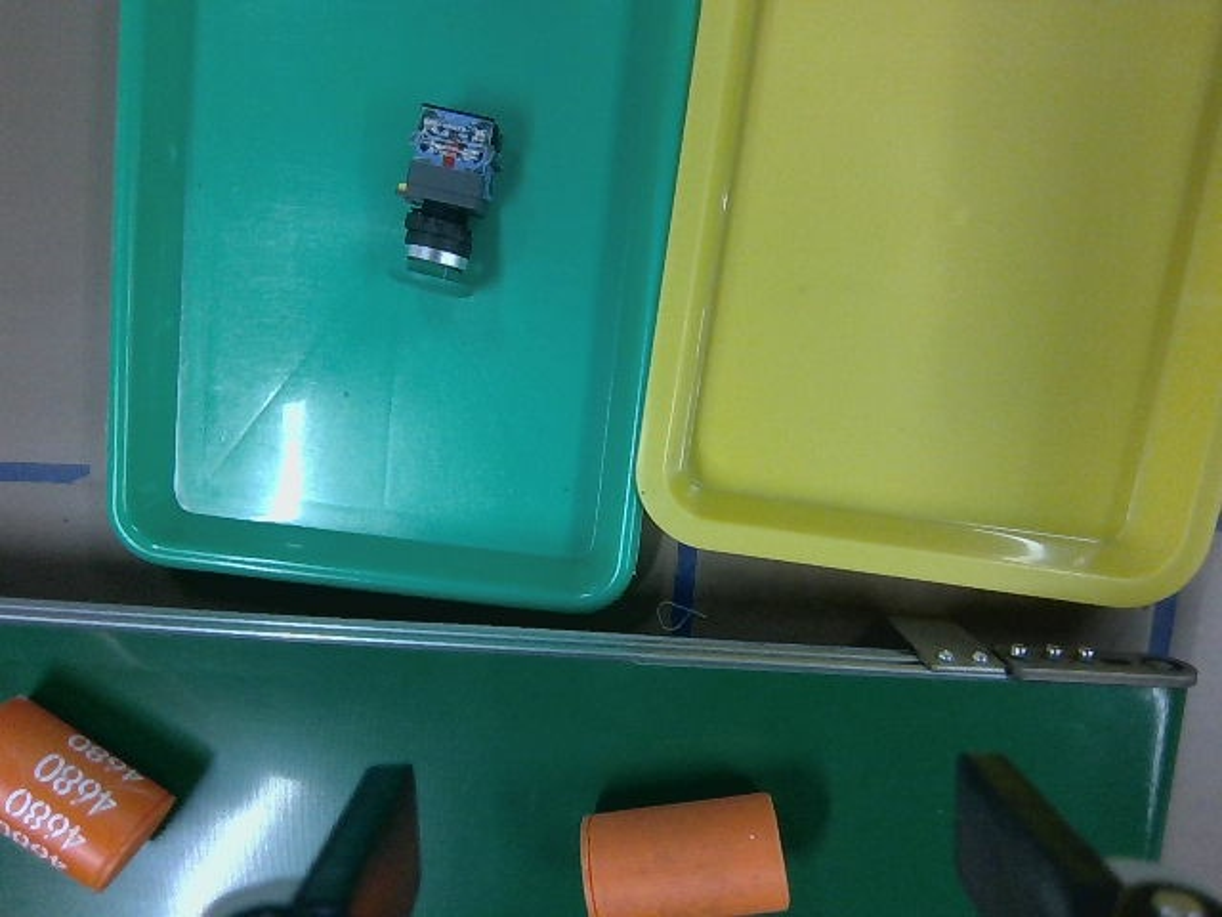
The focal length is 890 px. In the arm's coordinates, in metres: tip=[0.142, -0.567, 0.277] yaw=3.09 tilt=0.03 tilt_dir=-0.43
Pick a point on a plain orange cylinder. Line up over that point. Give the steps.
Plain orange cylinder: pixel (707, 858)
Where the gripper would land: (661, 536)
Gap right in the image ≈ 0.016 m
Gap up in the image ≈ -0.122 m
Image right, in the arm's axes = (cos(yaw), sin(yaw)) = (cos(3.09), sin(3.09)) = (-0.999, 0.052)
Image up, in the arm's axes = (-sin(yaw), cos(yaw)) = (-0.052, -0.999)
Move = gap right × image right + gap up × image up = 0.016 × (-0.999, 0.052) + (-0.122) × (-0.052, -0.999) = (-0.010, 0.123) m
Goal = tip + move = (0.142, -0.567) + (-0.010, 0.123) = (0.132, -0.444) m
Length of the move = √((-0.010)² + 0.123²) = 0.123 m
Already lined up (within 0.02 m)? 0.123 ≥ 0.02, so no
